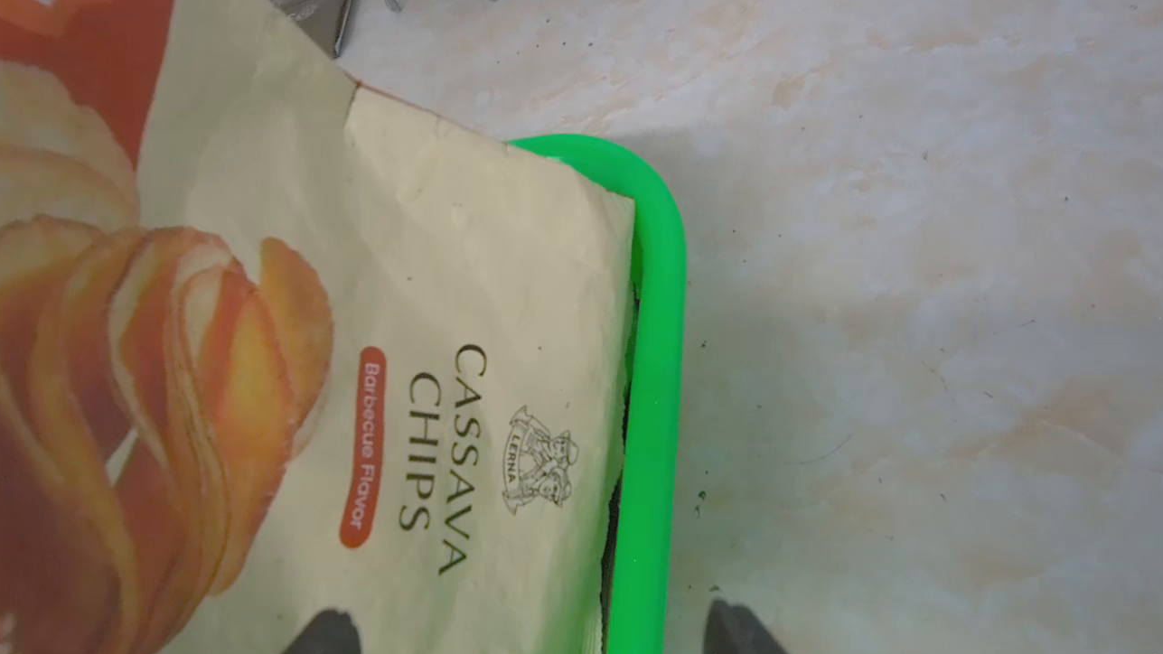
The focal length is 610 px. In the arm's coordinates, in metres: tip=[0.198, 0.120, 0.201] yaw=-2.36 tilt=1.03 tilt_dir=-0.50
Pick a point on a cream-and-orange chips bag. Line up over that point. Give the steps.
Cream-and-orange chips bag: pixel (146, 307)
Where the gripper would land: (735, 632)
Offset right in the picture: about -0.072 m
Offset up in the picture: about 0.050 m
Picture right, in the arm's axes = (cos(yaw), sin(yaw)) = (cos(-2.36), sin(-2.36)) = (-0.710, -0.704)
Picture up, in the arm's axes = (-sin(yaw), cos(yaw)) = (0.704, -0.710)
Move = offset right * picture right + offset up * picture up = -0.072 * (-0.710, -0.704) + 0.050 * (0.704, -0.710) = (0.086, 0.015) m
Target = tip + move = (0.198, 0.120) + (0.086, 0.015) = (0.284, 0.135) m
Length of the move = sqrt(0.086^2 + 0.015^2) = 0.087 m
Lined up before moving (within 0.02 m)? 0.087 >= 0.02, so no
